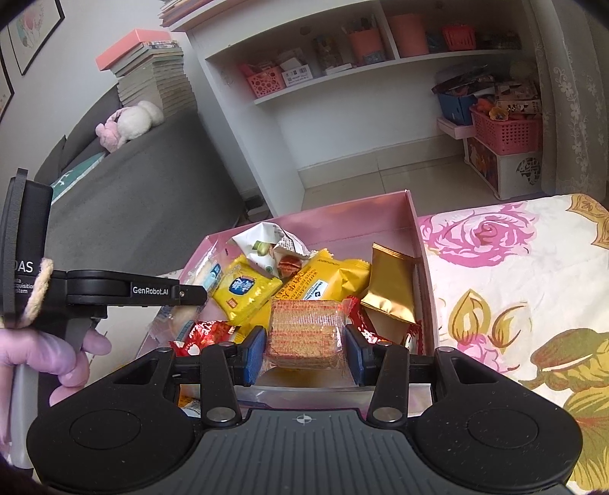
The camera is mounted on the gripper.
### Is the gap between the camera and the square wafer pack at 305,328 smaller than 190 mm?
yes

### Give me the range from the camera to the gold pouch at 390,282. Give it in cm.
Roughly 19.9 cm from the viewpoint.

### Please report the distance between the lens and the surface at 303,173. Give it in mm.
It's 1159 mm away.

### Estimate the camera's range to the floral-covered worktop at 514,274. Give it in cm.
Approximately 19.7 cm.

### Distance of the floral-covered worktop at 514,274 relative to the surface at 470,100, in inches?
About 31.0 in apart.

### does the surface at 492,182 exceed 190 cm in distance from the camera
no

